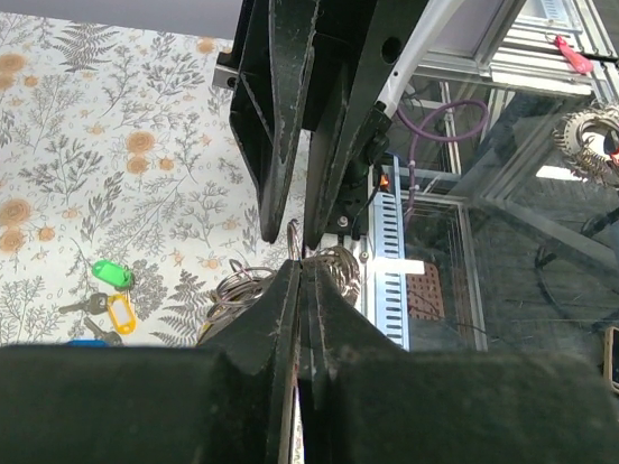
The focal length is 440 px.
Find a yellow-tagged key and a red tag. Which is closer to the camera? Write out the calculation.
Yellow-tagged key: at (120, 309), depth ~ 49.4 cm
Red tag: at (583, 67), depth ~ 82.4 cm
Depths: 49.4 < 82.4
Closer: yellow-tagged key
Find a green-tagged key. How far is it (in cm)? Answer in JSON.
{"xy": [105, 270], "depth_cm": 51.5}
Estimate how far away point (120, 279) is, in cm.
51.0
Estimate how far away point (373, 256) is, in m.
0.570
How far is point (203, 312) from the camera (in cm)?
50.7
